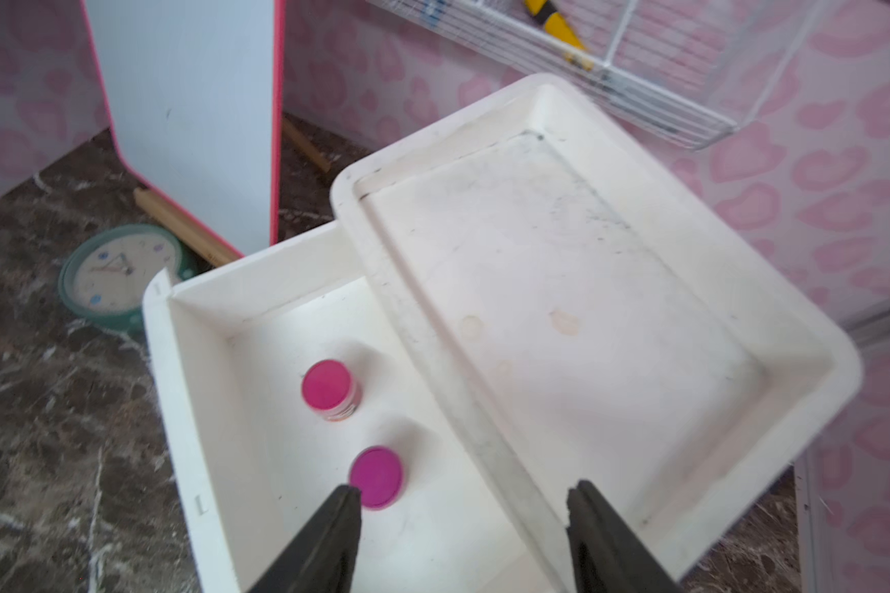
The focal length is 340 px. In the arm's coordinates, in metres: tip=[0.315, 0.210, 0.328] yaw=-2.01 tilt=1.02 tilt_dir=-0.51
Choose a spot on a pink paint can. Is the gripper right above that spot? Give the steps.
Pink paint can: pixel (332, 390)
Spot straight below the gripper: (432, 520)
Gap right in the image ~ -0.070 m
Gap up in the image ~ 0.067 m
Image right, in the arm's axes = (cos(yaw), sin(yaw)) = (cos(-2.01), sin(-2.01)) = (-0.425, -0.905)
Image up, in the arm's axes = (-sin(yaw), cos(yaw)) = (0.905, -0.425)
Move = gap right * image right + gap up * image up = -0.070 * (-0.425, -0.905) + 0.067 * (0.905, -0.425) = (0.090, 0.035) m
New position = tip + move = (0.315, 0.210) + (0.090, 0.035) = (0.405, 0.245) m
Distance to move = sqrt(0.090**2 + 0.035**2) = 0.097 m
Lined up (within 0.02 m)? 0.097 >= 0.02, so no
